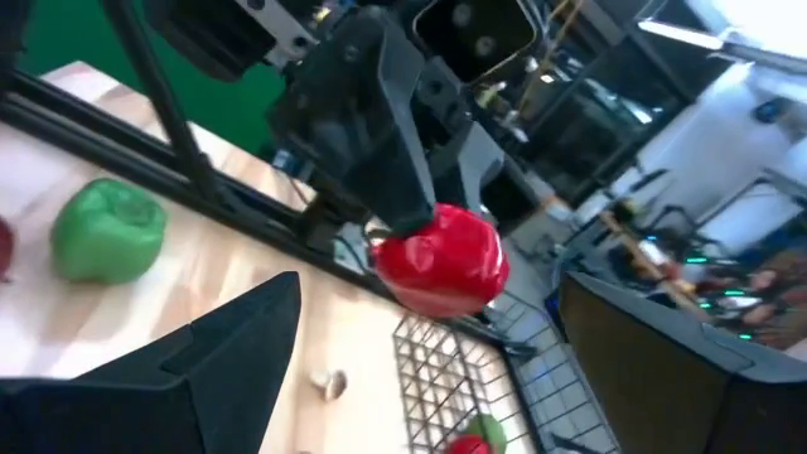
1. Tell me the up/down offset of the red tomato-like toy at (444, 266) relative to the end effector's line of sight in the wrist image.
0.9 cm up
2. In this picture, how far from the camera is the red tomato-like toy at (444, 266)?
around 10.4 cm
